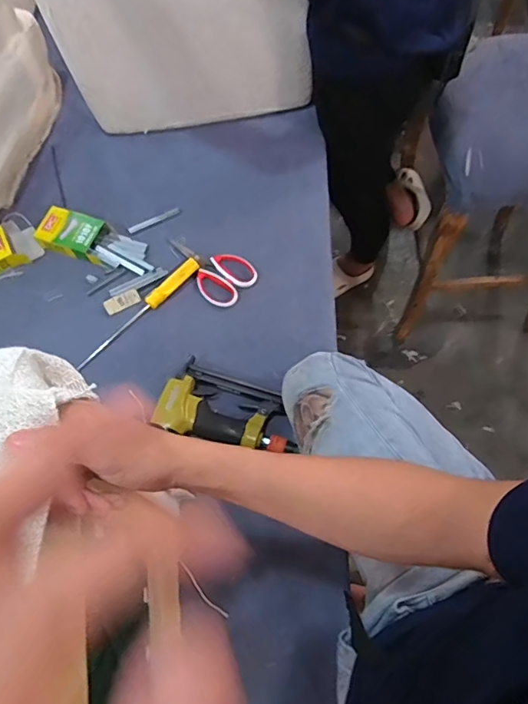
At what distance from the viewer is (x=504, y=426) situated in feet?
4.809

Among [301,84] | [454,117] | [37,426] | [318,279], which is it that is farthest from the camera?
[454,117]

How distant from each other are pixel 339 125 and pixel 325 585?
2.809 feet

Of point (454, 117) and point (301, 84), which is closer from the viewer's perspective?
point (301, 84)

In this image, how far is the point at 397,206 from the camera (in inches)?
51.76

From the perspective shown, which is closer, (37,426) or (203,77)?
(37,426)

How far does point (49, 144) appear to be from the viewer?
105.4 cm

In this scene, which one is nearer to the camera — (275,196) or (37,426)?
(37,426)

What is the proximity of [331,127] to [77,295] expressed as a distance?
0.600m

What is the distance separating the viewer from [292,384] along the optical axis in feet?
2.240

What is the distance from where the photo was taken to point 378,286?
5.901 feet

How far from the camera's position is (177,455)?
1.166 feet

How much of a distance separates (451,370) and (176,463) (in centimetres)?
139.8

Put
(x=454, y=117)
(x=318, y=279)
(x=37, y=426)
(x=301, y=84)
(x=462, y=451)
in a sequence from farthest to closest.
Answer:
(x=454, y=117) > (x=301, y=84) > (x=318, y=279) > (x=462, y=451) > (x=37, y=426)

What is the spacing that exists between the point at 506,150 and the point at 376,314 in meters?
0.624

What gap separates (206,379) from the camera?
78.4cm

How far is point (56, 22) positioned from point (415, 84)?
613mm

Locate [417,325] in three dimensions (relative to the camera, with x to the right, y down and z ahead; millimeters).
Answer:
(504, -84, 1606)

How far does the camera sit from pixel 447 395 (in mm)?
1538

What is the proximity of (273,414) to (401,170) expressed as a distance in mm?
999

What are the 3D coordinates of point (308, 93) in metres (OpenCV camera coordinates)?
(0.088, -0.506, 0.999)

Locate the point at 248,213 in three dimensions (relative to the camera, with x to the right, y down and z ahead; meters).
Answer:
(-0.028, -0.251, 0.922)

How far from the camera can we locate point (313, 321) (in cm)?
83.6
